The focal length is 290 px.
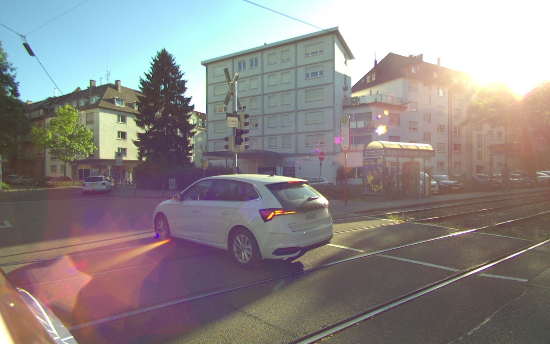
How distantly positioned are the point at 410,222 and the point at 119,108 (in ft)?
172

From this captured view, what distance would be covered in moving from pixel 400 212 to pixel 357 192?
6658 mm

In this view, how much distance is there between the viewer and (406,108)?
3988cm

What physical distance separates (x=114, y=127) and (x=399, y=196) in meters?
48.1

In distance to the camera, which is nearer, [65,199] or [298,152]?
[65,199]

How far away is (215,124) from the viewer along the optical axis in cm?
4546

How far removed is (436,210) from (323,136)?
84.2ft

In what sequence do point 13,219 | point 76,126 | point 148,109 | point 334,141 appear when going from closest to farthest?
point 13,219 → point 148,109 → point 334,141 → point 76,126

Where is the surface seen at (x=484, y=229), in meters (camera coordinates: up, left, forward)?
(-1.45, -5.44, 7.28)

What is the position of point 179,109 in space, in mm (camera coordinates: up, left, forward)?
(6473, 9895, 31084)

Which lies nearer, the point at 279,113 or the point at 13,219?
the point at 13,219

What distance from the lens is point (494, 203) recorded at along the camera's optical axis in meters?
14.5

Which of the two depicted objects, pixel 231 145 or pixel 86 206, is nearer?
pixel 86 206

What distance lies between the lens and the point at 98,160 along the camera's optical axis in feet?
148

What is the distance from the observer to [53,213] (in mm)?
11721

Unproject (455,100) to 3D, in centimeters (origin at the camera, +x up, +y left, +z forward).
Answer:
(1091, -2933, 4542)

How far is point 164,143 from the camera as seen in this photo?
29.9 meters

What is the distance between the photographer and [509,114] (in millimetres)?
25399

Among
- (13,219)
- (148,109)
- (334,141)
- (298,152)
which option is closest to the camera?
(13,219)

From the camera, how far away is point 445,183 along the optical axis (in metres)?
19.9

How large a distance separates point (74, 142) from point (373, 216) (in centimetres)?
4648

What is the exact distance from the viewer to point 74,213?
37.5ft

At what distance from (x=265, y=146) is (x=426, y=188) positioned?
2672 cm
